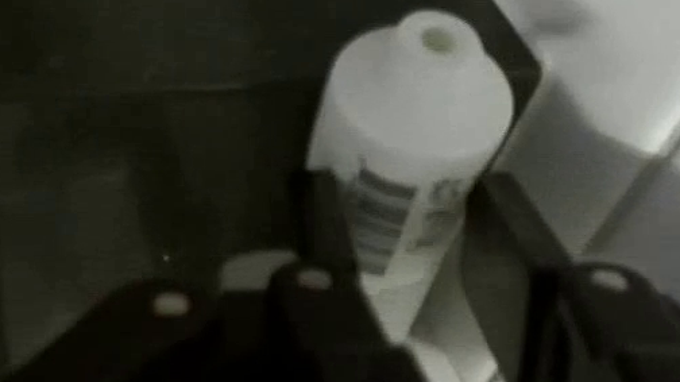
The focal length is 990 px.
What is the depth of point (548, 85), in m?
0.191
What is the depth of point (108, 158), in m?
0.171
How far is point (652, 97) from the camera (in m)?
0.167
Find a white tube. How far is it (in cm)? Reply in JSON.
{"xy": [409, 138], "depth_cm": 15.3}
